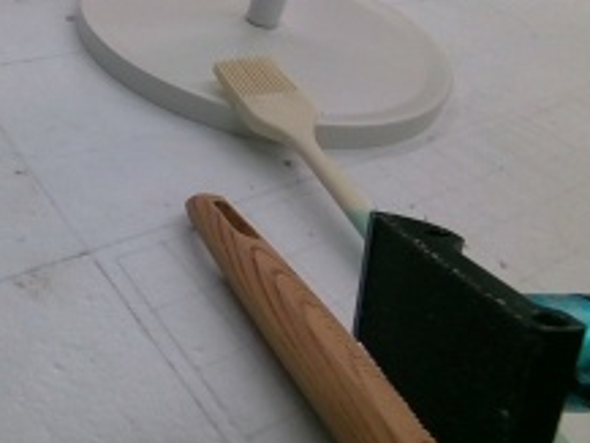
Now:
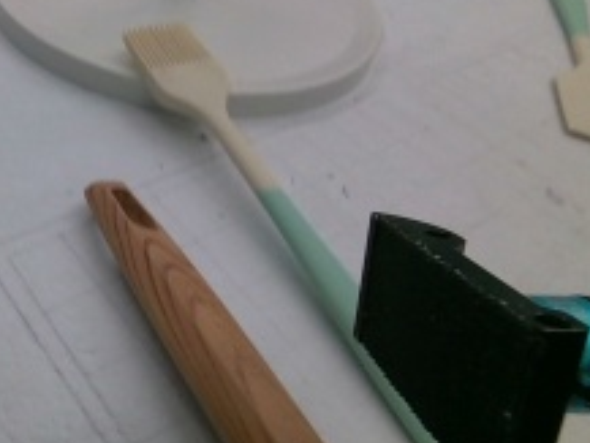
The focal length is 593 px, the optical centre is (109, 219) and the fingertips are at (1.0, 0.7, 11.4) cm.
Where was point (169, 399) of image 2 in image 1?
[278, 396]
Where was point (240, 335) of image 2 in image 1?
[348, 337]
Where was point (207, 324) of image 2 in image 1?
[319, 325]
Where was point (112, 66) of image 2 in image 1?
[204, 94]
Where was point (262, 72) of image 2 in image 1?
[343, 107]
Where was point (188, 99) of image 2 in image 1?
[278, 125]
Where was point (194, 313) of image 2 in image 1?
[305, 315]
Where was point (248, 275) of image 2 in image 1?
[342, 290]
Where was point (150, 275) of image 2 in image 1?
[259, 279]
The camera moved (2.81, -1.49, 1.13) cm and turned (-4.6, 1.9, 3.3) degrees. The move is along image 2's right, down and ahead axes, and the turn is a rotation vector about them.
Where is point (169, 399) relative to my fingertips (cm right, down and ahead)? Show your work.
Match in image 1: (278, 396)
Lens distortion: small
With the camera's turn undone = (278, 396) rotated by (4.6, -1.9, -3.3) degrees = (262, 335)
Parallax in x = 262 − 169 = 93 px
Pixels from centre = 262 − 109 = 153 px
Depth = (focal length × move right − pixels from centre × move ahead) ÷ parallax = (593 × 2.81 − 153 × 1.13) ÷ 93 = (1666.33 − 172.89) ÷ 93 = 1493.44 ÷ 93 = 16.1 cm
Right of the camera = (x − centre x) × depth ÷ focal length = (169 − 109) × 16.1 ÷ 593 = 1.6 cm
Down from the camera = (y − centre y) × depth ÷ focal length = (399 − 219) × 16.1 ÷ 593 = 4.9 cm
Offset = (right, down, depth) − fingertips = (1.6, 4.9, 16.1) − (1.0, 0.7, 11.4) = (0.6, 4.2, 4.7) cm
Would the fingertips close on that exact spot? no
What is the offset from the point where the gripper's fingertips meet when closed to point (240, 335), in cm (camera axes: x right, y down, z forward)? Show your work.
Match in image 1: (348, 337)
Lens distortion: small
With the camera's turn undone = (348, 337) rotated by (4.6, -1.9, -3.3) degrees = (328, 274)
Parallax in x = 328 − 240 = 88 px
Pixels from centre = 328 − 109 = 219 px
Depth = (focal length × move right − pixels from centre × move ahead) ÷ parallax = (593 × 2.81 − 219 × 1.13) ÷ 88 = (1666.33 − 247.47) ÷ 88 = 1418.86 ÷ 88 = 16.1 cm
Right of the camera = (x − centre x) × depth ÷ focal length = (240 − 109) × 16.1 ÷ 593 = 3.6 cm
Down from the camera = (y − centre y) × depth ÷ focal length = (335 − 219) × 16.1 ÷ 593 = 3.1 cm
Offset = (right, down, depth) − fingertips = (3.6, 3.1, 16.1) − (1.0, 0.7, 11.4) = (2.6, 2.4, 4.7) cm
Would the fingertips close on that exact spot? no
